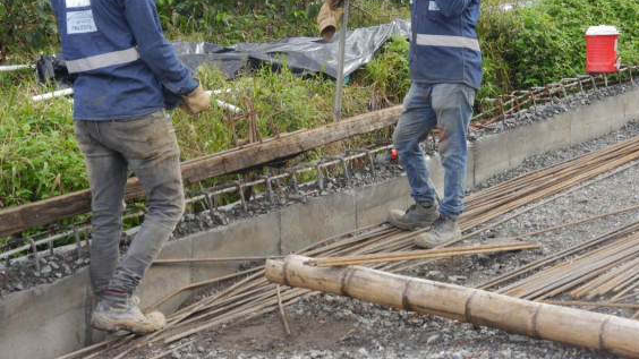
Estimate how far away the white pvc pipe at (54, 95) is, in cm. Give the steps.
Endpoints: (31, 100), (72, 91)
Physical size ≈ 28.6 cm
Size in pixels = √((72 - 31)² + (100 - 91)²) = 42 px
Focal length ≈ 810 px
Depth = focal length · physical size / size in pixels = 810 · 28.6 / 42 = 551.6 cm
